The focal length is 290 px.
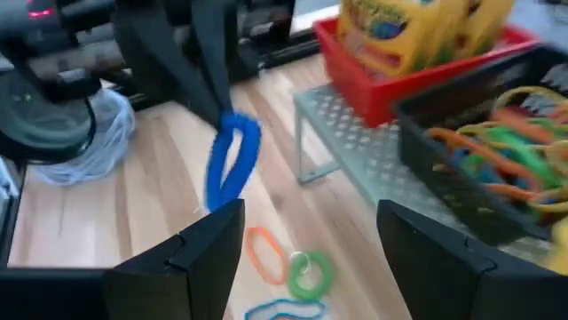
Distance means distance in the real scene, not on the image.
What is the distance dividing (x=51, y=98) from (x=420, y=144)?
23.8 cm

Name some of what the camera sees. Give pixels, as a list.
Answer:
- band [232, 160]

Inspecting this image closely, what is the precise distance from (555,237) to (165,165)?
1.408 feet

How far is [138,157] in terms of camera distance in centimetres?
44.9

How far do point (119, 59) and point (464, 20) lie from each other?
25.1cm

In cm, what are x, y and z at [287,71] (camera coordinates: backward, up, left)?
(-56.8, 17.8, -0.4)

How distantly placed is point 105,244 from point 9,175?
204 mm

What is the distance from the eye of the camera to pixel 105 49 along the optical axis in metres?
0.178

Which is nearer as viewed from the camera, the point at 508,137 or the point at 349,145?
the point at 508,137

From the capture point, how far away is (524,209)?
17.1 cm

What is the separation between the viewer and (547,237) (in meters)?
0.130

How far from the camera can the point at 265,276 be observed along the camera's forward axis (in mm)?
316

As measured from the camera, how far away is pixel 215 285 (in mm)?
76

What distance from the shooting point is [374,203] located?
21.1 centimetres

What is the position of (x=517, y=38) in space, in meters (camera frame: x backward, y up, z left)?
(-0.239, 0.103, -0.195)

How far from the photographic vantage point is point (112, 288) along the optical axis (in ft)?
0.124

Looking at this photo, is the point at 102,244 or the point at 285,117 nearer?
the point at 102,244

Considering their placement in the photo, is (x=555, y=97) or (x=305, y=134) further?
(x=305, y=134)
